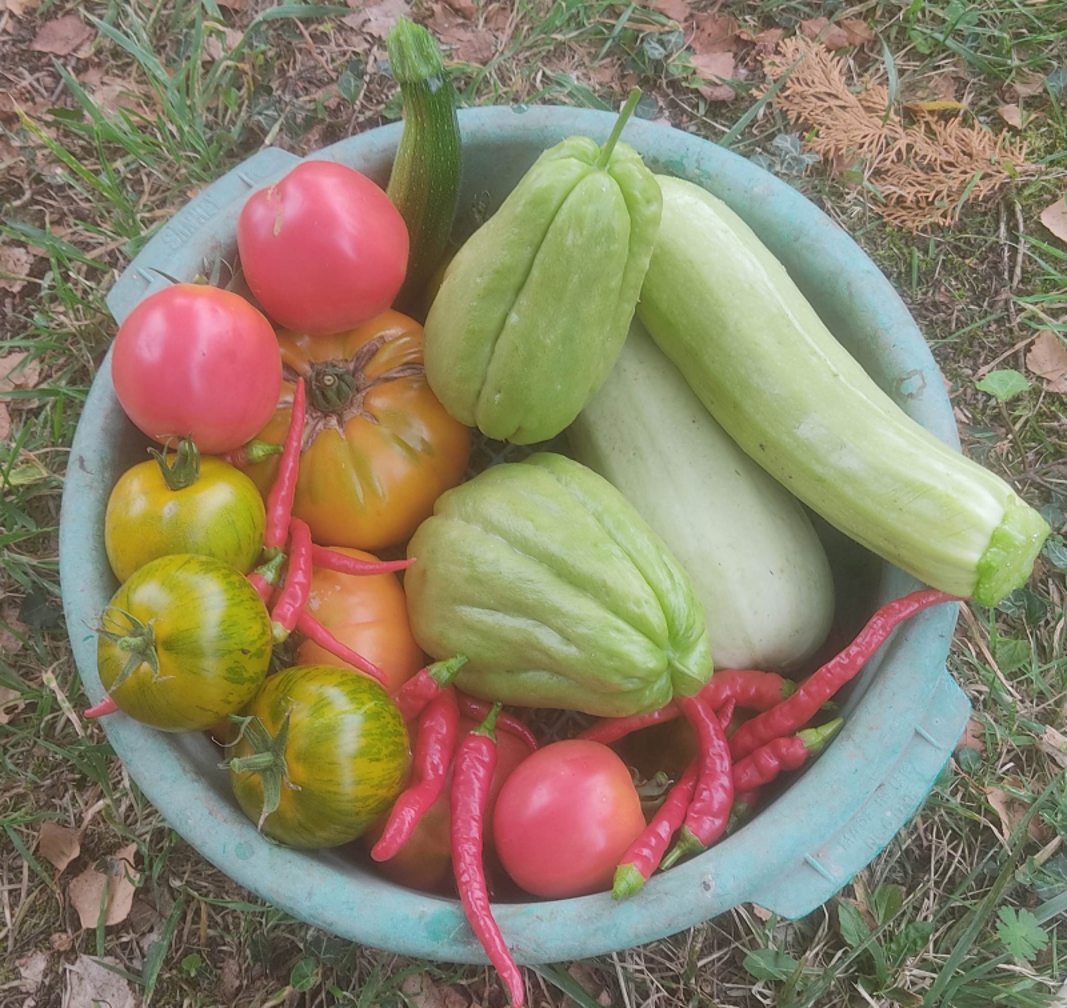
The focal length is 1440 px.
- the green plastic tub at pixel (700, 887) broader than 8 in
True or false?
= true
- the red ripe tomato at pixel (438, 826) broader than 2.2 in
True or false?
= true
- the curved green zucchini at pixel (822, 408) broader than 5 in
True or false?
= false
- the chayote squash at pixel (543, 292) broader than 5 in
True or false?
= false
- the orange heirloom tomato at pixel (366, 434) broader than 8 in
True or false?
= false
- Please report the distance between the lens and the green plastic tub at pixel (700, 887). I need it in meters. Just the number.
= 0.560
